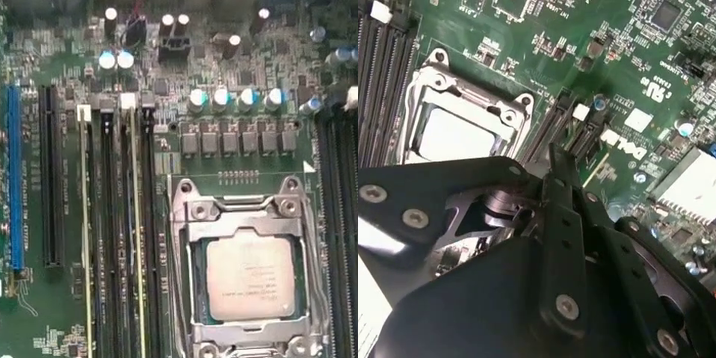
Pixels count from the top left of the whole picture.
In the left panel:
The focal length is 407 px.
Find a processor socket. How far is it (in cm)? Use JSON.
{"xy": [249, 278], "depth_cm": 19.9}
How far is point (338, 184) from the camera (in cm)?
21.3
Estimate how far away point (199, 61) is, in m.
0.21
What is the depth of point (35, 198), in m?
0.20
